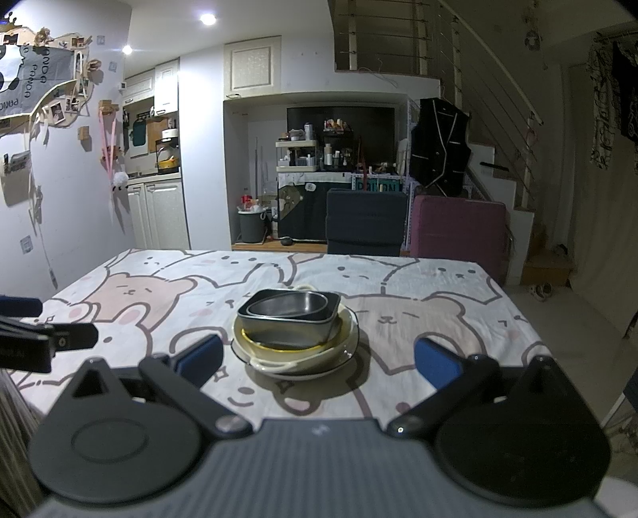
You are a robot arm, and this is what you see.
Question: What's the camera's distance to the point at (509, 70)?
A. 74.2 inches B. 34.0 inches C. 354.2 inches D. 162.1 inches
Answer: A

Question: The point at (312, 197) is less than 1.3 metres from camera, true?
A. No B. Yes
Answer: A

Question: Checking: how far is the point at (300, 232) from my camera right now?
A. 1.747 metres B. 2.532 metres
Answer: B

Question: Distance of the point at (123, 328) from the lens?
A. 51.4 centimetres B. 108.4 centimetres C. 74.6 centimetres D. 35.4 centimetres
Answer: A

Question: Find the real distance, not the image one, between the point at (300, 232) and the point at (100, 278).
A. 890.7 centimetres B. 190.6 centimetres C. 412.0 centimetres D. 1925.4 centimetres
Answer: B

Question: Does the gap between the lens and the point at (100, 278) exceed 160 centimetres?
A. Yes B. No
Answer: B

